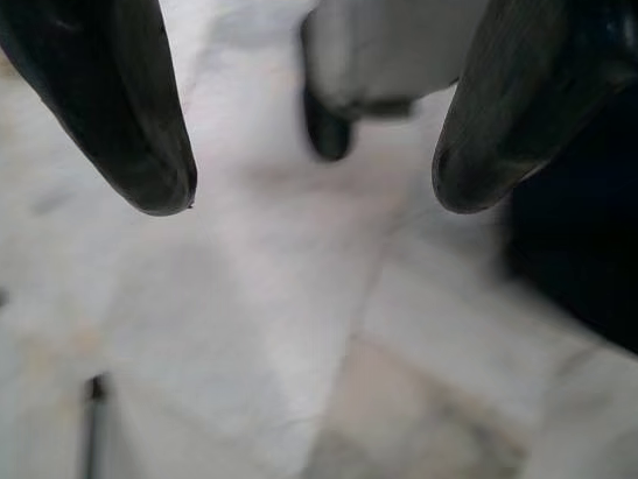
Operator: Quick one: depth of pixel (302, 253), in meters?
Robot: ~0.622 m.
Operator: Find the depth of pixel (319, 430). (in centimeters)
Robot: ~63.7 cm.
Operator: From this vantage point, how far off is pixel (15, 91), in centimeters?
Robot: ~58.8 cm.
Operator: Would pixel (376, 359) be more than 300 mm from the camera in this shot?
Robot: Yes.
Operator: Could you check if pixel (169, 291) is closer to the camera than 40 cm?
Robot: No.
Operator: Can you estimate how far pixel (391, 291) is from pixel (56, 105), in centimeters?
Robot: ~59.3 cm.
